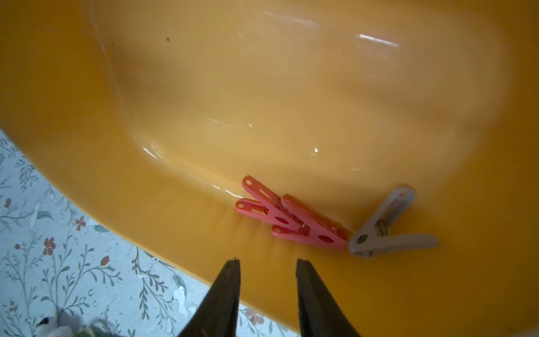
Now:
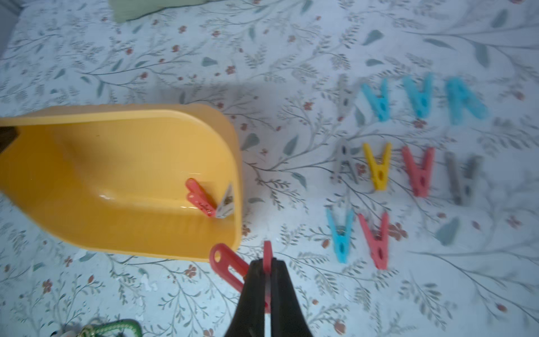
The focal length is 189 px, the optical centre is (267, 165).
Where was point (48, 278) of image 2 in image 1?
[52, 236]
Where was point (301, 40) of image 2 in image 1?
out of view
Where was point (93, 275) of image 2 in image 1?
[108, 257]
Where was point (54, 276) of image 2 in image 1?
[60, 237]
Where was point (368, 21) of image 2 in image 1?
out of view
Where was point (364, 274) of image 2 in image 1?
out of view
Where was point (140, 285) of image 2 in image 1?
[172, 301]
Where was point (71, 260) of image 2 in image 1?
[83, 224]
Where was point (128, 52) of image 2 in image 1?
out of view
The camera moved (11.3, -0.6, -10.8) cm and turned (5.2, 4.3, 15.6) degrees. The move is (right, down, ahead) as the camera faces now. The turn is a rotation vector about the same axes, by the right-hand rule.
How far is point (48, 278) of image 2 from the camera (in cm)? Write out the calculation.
In image 1: (52, 236)
Lens distortion: small, but non-square pixels can throw off triangulation
Depth: about 29.4 cm
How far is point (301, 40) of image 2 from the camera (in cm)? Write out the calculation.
In image 1: out of view, so can't triangulate
Depth: about 29.7 cm
